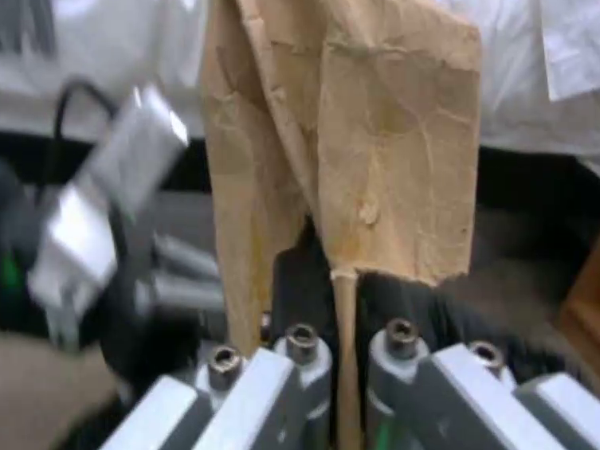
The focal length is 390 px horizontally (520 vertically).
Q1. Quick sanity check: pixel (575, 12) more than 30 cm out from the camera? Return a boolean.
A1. True

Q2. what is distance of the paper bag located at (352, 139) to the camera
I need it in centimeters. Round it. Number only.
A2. 11

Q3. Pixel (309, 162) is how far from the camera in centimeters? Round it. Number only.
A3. 12

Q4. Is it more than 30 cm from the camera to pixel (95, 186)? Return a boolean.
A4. False

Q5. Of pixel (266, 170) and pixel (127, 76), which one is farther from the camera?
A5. pixel (127, 76)

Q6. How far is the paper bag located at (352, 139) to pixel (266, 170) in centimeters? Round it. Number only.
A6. 3

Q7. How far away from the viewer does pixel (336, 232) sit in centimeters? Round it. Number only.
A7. 11

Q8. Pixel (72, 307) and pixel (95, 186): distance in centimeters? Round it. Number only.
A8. 4

